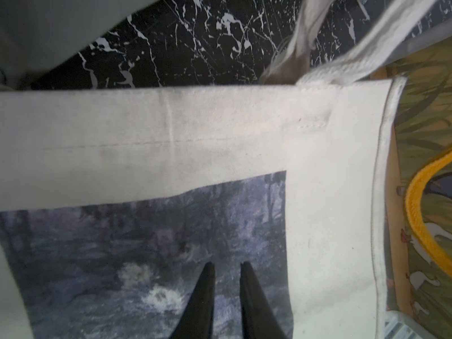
### vertical gripper-frame offset to the canvas bag at (85, 147)? Give it in centimeters. Just the number. Positive means up.
5.3

### Please estimate how far the canvas bag at (85, 147) lies ahead of the gripper tips along its pointing axis. Give it in centimeters. Just the number.
2.5

### Find the left/right offset of the canvas bag at (85, 147) relative to the tips of the gripper. Give it in centimeters. Just the number. Positive means right.
-7.1

